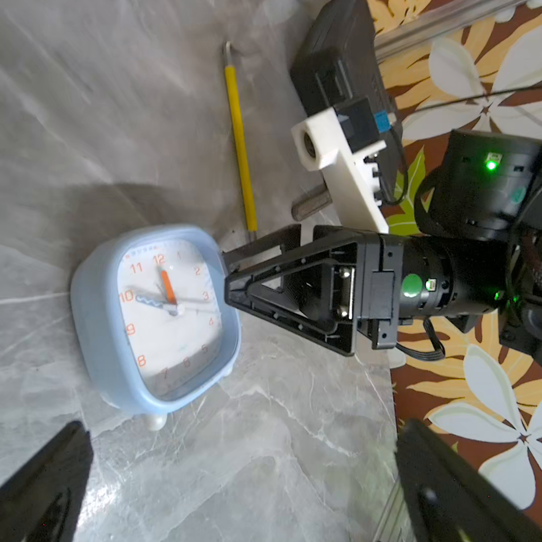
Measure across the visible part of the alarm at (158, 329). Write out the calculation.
True size ≈ 9.1 cm
Edge pixels: (134, 230), (178, 410)
Size in the image = √((178 − 134)² + (410 − 230)²) = 185 px
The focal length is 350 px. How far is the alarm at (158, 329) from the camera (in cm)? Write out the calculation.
Distance = focal length × true size / size in the image = 350 × 9.1 / 185 = 17.2 cm
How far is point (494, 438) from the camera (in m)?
0.588
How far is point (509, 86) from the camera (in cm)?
55.5
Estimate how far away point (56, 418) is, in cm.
17.8
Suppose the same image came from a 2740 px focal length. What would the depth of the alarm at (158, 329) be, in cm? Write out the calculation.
Distance = focal length × true size / size in the image = 2740 × 9.1 / 185 = 134.8 cm
